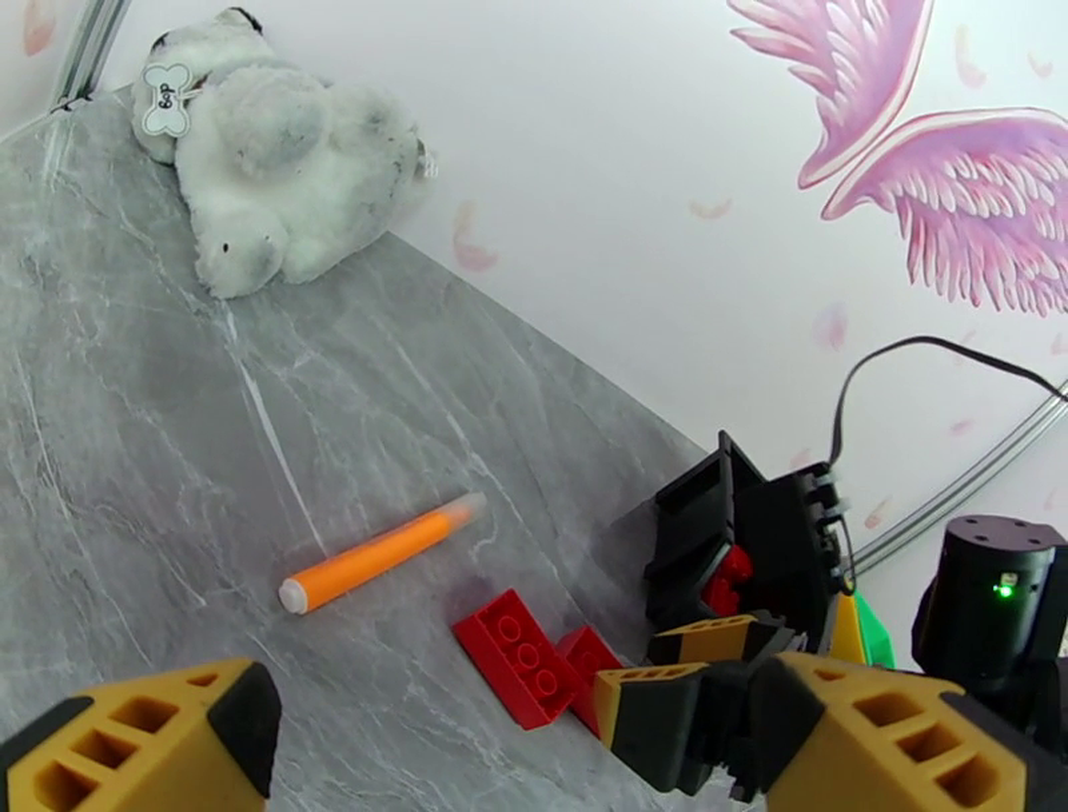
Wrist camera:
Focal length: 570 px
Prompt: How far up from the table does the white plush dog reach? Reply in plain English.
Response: Its top is 4.8 inches up.

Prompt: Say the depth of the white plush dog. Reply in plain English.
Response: It's roughly 9.2 inches from the lens.

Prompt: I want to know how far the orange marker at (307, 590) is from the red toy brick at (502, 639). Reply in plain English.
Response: Best guess: 3.7 inches.

